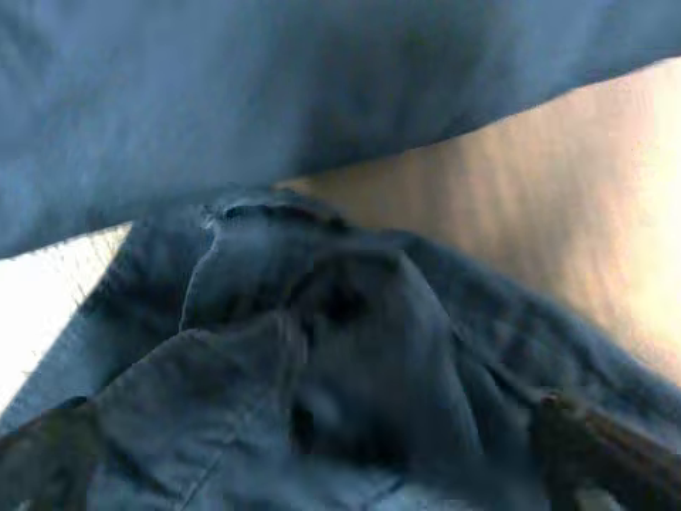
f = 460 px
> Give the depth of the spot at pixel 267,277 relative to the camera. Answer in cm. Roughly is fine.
14 cm
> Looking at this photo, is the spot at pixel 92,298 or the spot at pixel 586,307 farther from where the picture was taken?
the spot at pixel 586,307
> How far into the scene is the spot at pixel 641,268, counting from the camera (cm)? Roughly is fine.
22 cm
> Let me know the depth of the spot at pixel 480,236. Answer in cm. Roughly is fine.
18 cm
